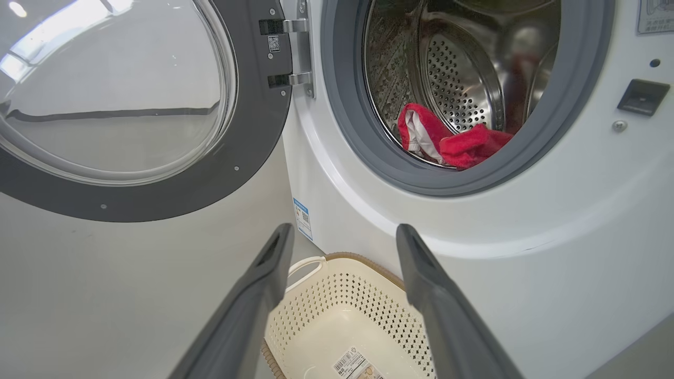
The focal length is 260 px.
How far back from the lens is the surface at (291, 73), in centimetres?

43.2 centimetres

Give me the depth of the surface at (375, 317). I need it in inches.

20.7 inches

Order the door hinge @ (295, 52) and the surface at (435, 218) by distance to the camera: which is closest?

the surface at (435, 218)

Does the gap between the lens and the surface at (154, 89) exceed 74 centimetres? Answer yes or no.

no

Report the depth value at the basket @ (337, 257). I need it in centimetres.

50.7 centimetres

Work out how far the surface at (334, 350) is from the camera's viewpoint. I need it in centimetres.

49.8 centimetres

